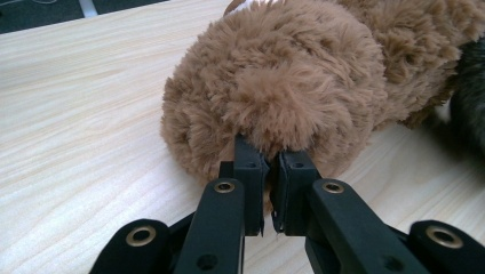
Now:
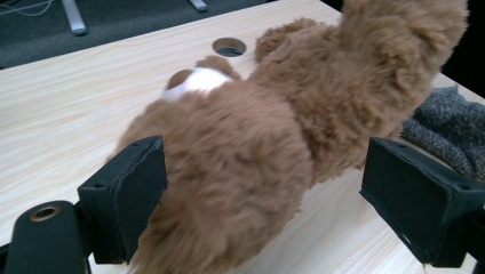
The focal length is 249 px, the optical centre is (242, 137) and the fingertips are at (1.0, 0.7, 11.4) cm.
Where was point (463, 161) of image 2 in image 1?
out of view
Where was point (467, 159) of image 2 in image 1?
out of view
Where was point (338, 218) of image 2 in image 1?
[395, 176]
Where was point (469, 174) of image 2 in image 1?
out of view
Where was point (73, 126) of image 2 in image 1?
[112, 80]
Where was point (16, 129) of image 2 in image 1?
[51, 83]
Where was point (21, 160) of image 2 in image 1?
[59, 111]
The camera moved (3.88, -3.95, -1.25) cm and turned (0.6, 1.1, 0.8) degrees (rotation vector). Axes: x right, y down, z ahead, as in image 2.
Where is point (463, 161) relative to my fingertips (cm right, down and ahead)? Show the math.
Same point in image 1: out of view, so can't triangulate
Depth ≈ 25.6 cm
Right of the camera ≈ 23.0 cm
Down from the camera ≈ 2.5 cm
Offset = (right, down, depth) − fingertips = (23.0, 2.5, 25.6) − (1.0, 0.7, 11.4) = (22.0, 1.8, 14.2) cm
Would closing now pinch that exact spot? no
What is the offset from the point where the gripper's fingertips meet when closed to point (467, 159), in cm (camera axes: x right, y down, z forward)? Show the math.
Same point in image 1: out of view, so can't triangulate
Depth ≈ 25.7 cm
Right of the camera ≈ 23.5 cm
Down from the camera ≈ 2.3 cm
Offset = (right, down, depth) − fingertips = (23.5, 2.3, 25.7) − (1.0, 0.7, 11.4) = (22.5, 1.6, 14.3) cm
Would closing now pinch that exact spot? no
